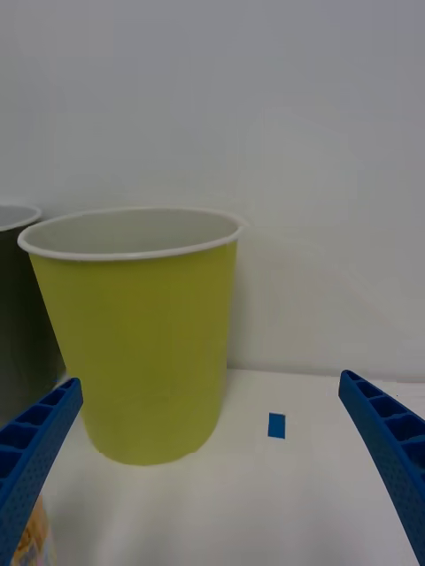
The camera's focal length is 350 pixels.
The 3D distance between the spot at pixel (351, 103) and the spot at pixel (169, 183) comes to 0.221 m.
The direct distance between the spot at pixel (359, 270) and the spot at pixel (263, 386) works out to 0.195 m.
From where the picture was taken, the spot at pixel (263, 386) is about 0.463 m away.
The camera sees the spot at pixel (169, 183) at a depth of 0.426 m.
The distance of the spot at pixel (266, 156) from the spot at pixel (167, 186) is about 0.124 m.
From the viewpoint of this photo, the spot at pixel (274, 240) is 0.432 m away.
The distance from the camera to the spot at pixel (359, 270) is 0.431 m.
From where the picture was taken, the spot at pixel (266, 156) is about 0.399 m away.
